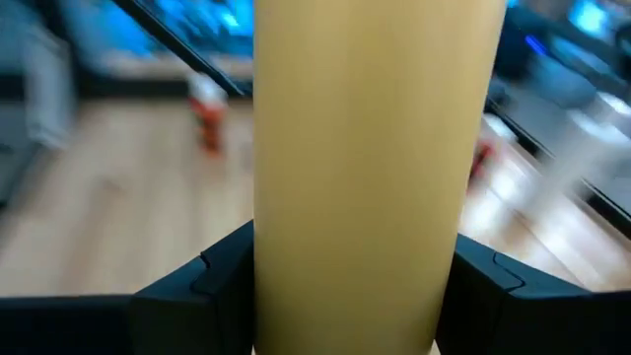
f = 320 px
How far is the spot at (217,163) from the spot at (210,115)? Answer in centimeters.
6.5
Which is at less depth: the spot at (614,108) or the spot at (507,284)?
spot at (507,284)
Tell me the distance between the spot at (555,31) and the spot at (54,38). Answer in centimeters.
360.4
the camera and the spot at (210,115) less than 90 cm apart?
yes
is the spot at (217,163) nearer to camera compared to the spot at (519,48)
yes
